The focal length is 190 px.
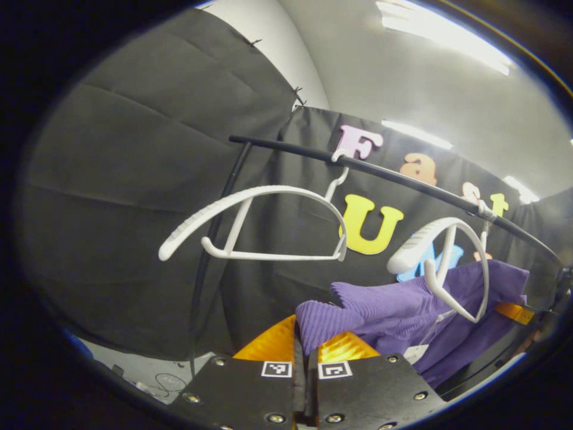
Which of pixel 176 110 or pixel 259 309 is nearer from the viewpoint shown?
pixel 176 110

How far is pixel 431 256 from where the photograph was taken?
2.497ft

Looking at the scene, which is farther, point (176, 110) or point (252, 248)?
point (252, 248)

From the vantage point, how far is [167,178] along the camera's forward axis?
617mm

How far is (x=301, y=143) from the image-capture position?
110.5 cm

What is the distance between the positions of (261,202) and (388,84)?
2.503 meters

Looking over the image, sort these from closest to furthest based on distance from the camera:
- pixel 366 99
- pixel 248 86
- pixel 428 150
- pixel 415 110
pixel 248 86
pixel 428 150
pixel 415 110
pixel 366 99

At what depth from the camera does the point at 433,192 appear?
0.224 meters

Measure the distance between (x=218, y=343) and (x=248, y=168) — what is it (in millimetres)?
1173

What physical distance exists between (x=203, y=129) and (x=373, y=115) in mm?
3074

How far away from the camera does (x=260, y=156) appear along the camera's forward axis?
1019 millimetres

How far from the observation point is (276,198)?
100.3 centimetres

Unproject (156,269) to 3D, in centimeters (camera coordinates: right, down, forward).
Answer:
(-55.1, 24.9, 62.8)

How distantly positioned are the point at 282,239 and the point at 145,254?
64.8 cm

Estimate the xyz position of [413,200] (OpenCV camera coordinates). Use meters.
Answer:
(0.713, -0.098, 0.894)

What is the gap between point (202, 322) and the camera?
0.797 m

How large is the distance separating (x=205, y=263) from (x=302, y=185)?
745 mm

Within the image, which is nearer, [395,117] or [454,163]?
[454,163]

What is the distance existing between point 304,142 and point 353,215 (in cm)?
59.0

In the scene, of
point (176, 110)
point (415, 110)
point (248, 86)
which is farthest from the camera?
point (415, 110)

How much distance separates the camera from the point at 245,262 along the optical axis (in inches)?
36.92

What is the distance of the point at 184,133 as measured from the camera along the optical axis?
2.032ft

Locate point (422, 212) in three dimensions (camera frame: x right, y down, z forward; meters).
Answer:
(0.754, -0.017, 0.860)
